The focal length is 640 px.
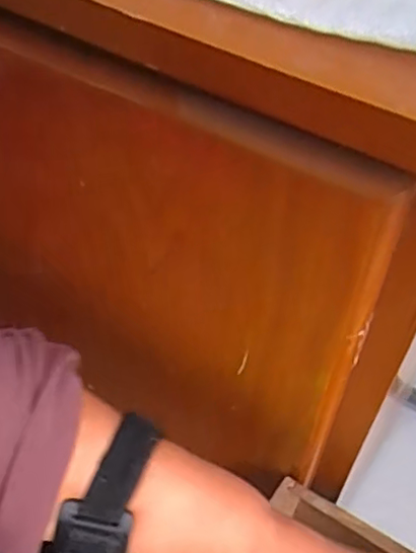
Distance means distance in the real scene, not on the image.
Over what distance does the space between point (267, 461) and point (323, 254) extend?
0.784ft

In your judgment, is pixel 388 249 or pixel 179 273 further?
pixel 179 273

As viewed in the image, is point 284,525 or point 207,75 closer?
point 207,75

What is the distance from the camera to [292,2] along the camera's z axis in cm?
24.7

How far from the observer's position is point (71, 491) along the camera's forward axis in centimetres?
27.8

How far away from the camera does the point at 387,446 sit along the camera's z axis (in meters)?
1.286

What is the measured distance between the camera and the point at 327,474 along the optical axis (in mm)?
478

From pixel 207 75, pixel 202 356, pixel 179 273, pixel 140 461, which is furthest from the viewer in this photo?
pixel 202 356

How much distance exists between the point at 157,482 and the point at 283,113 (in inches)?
6.57

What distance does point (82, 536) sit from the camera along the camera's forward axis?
0.280 m

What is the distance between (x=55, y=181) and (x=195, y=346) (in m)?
0.151

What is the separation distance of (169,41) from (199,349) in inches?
9.50

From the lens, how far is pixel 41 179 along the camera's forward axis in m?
0.391

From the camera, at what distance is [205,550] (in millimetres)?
281

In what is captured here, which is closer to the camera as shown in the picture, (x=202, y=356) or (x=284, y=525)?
(x=284, y=525)

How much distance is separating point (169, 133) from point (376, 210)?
0.104 m

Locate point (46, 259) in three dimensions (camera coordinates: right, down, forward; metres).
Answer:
(-0.120, -0.012, 0.478)

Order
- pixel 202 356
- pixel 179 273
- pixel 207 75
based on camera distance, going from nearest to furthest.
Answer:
1. pixel 207 75
2. pixel 179 273
3. pixel 202 356

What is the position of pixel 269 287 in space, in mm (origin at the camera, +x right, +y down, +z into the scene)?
(33, 6, 350)

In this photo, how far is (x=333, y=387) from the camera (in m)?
0.380

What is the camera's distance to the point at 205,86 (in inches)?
10.32

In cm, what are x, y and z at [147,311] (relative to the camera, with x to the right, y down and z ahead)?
(-4.4, 2.6, 46.6)

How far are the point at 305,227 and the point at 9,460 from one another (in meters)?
0.166
